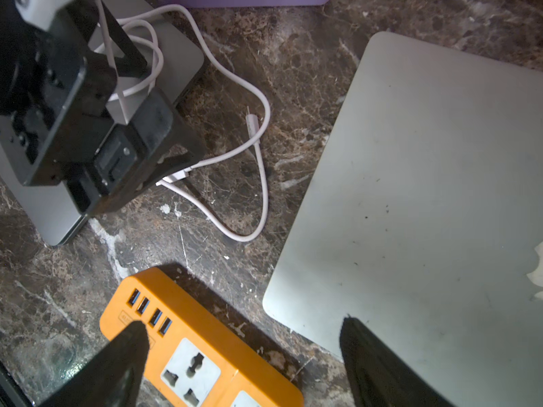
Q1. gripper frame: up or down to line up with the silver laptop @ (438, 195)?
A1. up

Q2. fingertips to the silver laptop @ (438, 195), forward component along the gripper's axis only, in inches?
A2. 2.9in

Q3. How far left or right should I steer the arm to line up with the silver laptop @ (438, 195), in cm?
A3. right by 12.7cm

